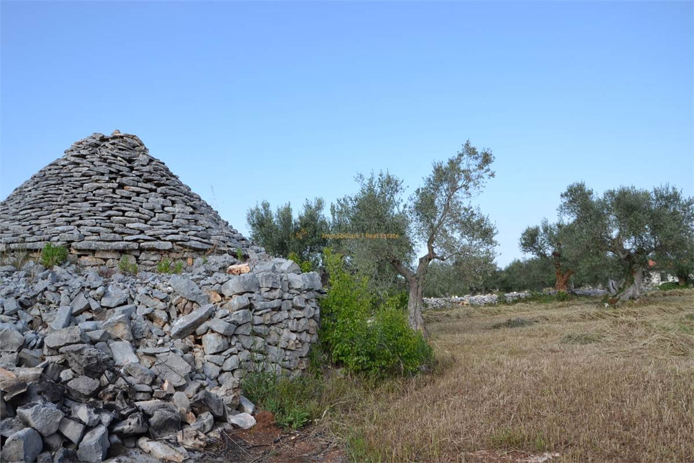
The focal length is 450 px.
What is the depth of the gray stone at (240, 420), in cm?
574.6
